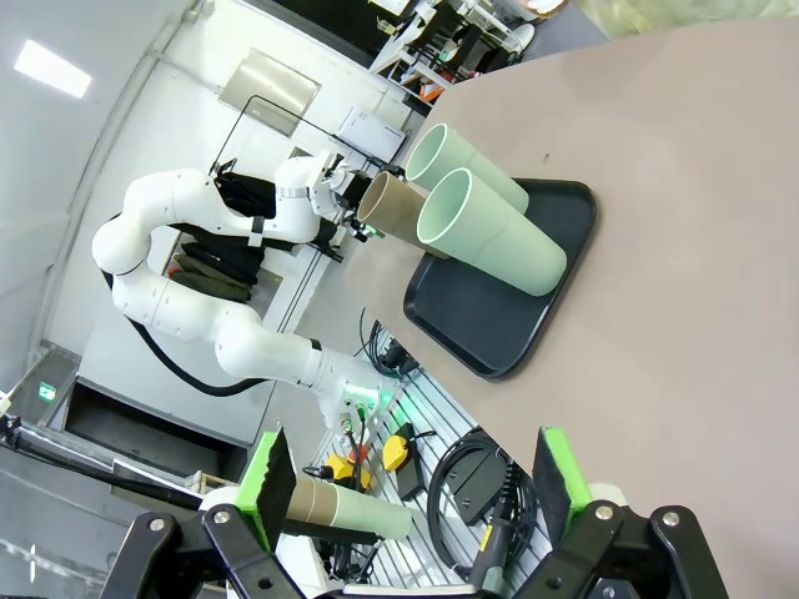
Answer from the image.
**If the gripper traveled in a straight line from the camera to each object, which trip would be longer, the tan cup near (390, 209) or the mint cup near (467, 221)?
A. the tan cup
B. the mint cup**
A

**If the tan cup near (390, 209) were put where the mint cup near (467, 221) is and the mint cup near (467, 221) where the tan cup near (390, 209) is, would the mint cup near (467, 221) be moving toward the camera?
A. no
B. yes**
A

